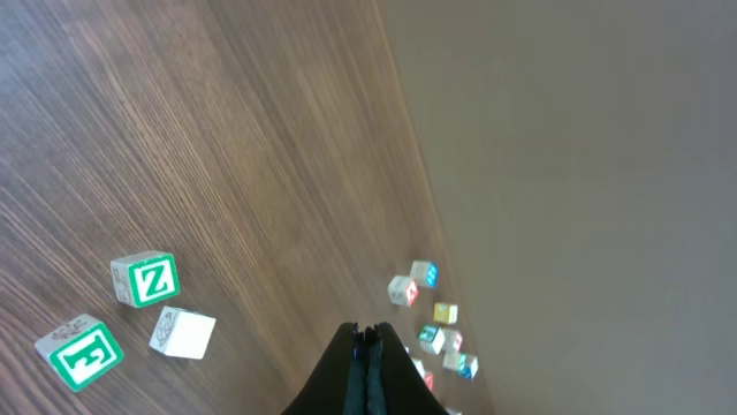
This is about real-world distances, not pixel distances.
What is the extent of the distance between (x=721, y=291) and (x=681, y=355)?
144 mm

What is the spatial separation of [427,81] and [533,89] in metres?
0.144

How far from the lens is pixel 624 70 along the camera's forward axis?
0.407 meters

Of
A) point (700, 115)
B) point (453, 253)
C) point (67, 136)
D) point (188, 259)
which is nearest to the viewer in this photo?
point (67, 136)

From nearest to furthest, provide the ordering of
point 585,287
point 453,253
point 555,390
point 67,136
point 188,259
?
point 67,136 → point 188,259 → point 585,287 → point 453,253 → point 555,390

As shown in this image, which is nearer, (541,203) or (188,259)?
(188,259)

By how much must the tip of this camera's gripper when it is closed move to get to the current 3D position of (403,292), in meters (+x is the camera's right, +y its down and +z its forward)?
(0.048, 0.082, 0.420)

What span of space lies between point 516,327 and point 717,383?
0.290 m

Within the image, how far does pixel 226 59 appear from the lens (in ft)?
1.072

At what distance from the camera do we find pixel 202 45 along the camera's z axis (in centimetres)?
30.8

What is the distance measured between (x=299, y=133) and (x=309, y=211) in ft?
0.276

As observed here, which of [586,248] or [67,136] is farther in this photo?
[586,248]

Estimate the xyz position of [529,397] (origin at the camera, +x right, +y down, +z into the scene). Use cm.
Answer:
(35.0, 41.3, 81.1)

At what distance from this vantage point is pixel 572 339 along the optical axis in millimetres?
657

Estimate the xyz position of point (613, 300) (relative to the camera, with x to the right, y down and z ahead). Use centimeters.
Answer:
(37.7, 14.2, 57.2)

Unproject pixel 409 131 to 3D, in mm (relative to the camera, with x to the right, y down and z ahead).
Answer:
(62, -117, 576)

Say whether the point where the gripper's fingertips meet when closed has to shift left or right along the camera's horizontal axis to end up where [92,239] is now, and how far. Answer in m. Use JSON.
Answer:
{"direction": "left", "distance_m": 0.184}

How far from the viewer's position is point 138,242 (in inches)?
10.63

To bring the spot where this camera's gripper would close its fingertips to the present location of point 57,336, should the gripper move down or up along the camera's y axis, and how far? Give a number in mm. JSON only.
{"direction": "down", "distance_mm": 43}

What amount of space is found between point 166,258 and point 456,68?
1.382 ft

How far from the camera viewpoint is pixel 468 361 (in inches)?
27.99

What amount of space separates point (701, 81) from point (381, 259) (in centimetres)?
40.4

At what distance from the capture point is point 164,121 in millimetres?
285

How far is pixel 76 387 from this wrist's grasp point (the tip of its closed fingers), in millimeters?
221

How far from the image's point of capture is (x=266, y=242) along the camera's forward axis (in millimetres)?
362

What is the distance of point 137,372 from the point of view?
270mm

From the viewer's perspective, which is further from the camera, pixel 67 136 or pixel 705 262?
pixel 705 262
